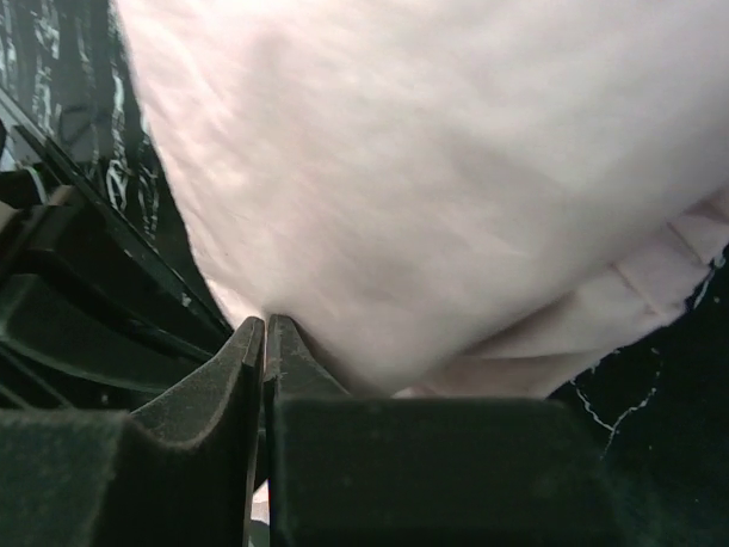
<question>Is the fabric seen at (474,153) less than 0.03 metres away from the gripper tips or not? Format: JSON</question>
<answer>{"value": false}</answer>
